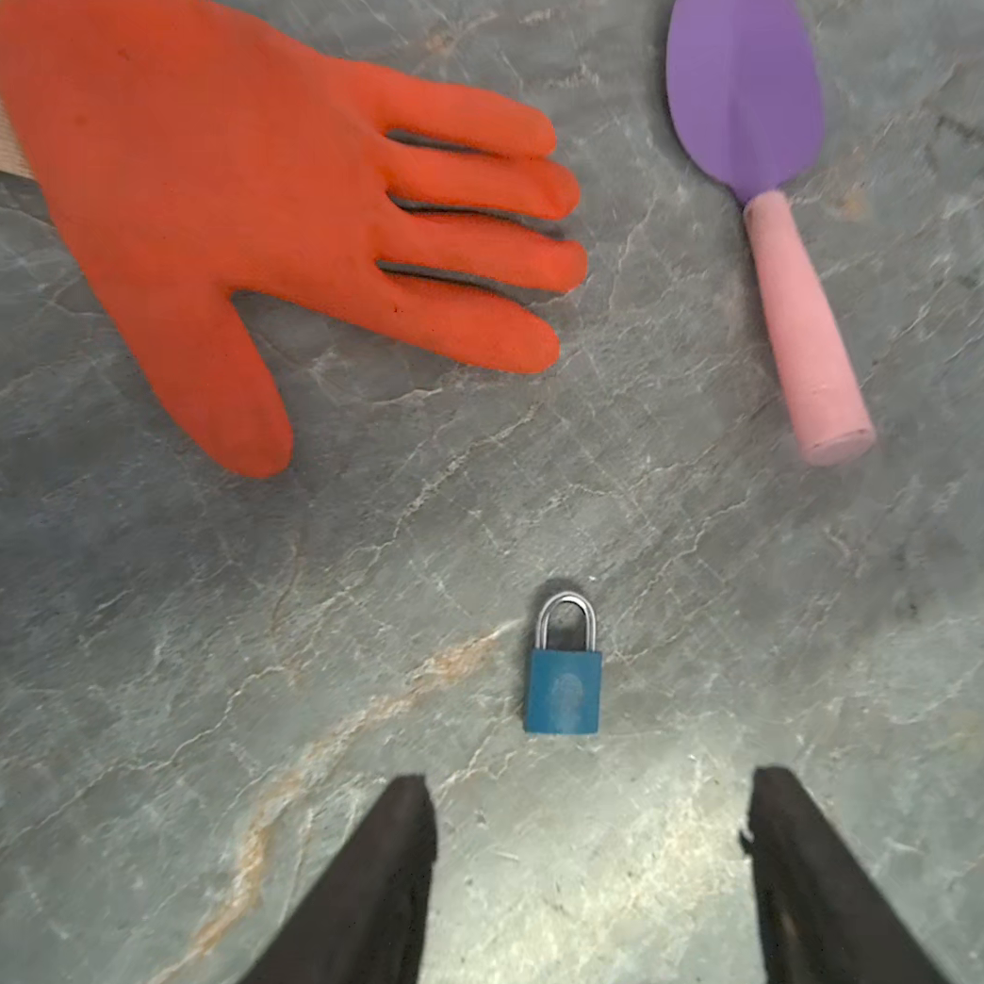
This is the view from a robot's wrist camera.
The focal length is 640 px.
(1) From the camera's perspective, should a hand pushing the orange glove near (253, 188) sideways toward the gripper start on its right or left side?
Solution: Left.
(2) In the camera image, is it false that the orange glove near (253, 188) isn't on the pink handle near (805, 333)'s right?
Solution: No.
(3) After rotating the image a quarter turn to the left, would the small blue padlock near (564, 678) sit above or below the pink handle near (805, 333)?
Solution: Below.
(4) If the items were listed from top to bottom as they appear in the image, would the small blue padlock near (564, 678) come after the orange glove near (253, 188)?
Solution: Yes.
